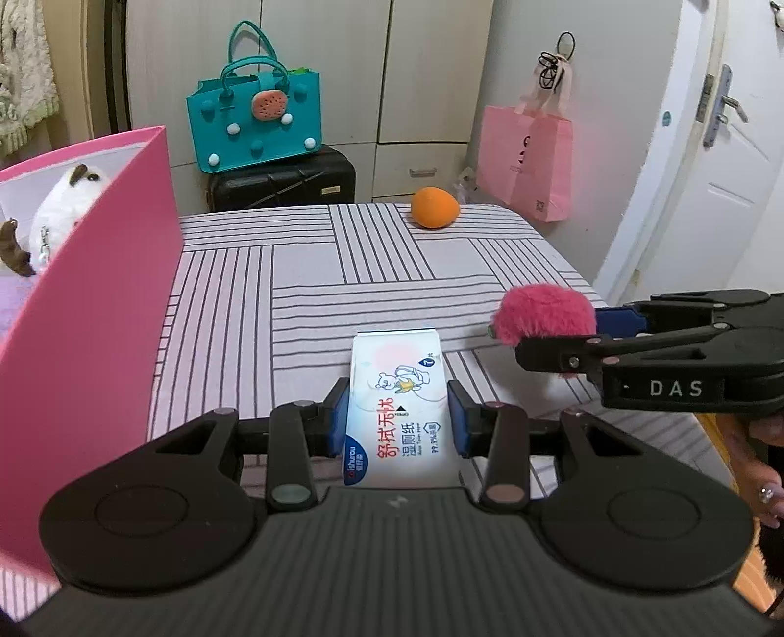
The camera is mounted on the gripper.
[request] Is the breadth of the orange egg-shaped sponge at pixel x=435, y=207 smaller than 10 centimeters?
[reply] yes
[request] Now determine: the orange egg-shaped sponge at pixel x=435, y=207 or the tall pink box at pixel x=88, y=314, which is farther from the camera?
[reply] The orange egg-shaped sponge sits farther back.
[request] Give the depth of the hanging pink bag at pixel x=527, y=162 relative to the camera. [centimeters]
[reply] I'd estimate 85.3 centimeters.
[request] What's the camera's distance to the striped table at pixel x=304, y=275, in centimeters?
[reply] Close to 27.5 centimeters.
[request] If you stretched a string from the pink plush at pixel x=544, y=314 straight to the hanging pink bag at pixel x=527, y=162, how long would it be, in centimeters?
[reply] Looks like 81.3 centimeters.
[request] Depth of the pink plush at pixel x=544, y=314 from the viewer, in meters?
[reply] Somewhere near 0.177 meters.
